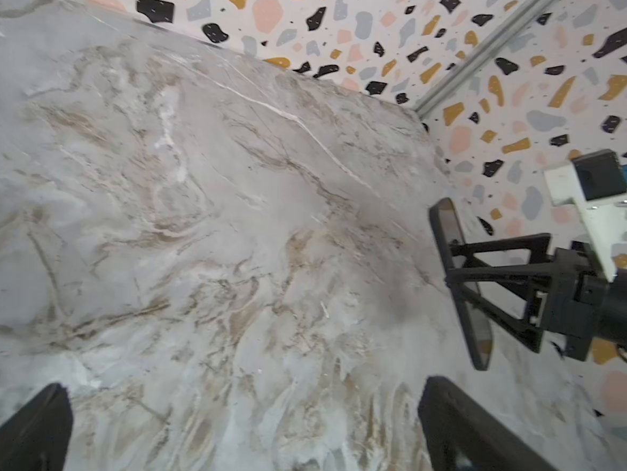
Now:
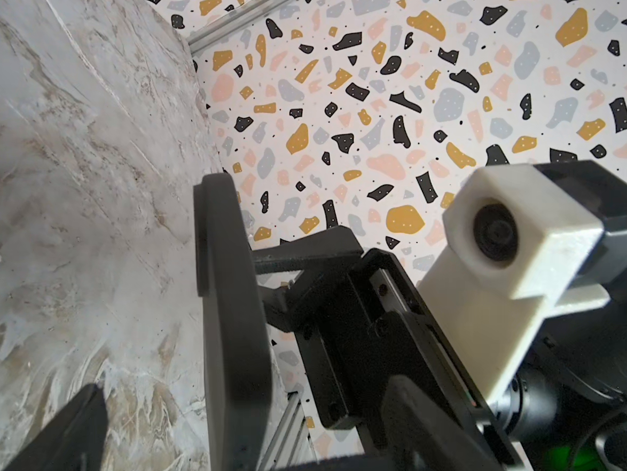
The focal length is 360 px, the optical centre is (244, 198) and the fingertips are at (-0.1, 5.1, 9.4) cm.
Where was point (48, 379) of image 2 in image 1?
[370, 400]
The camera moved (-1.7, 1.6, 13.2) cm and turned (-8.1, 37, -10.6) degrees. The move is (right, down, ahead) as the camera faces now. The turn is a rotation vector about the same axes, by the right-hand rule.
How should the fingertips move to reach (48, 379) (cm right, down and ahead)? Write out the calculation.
Same point in image 1: (370, 400)
Lens distortion: small, but non-square pixels can throw off triangulation
Estimated depth ~ 25.2 cm
Right of the camera ~ -13.7 cm
Down from the camera ~ 11.7 cm
From the fingertips = (right, down, depth) - fingertips = (-13.7, 11.7, 25.2) - (-0.1, 5.1, 9.4) = (-13.6, 6.6, 15.8) cm
Between the fingers? no
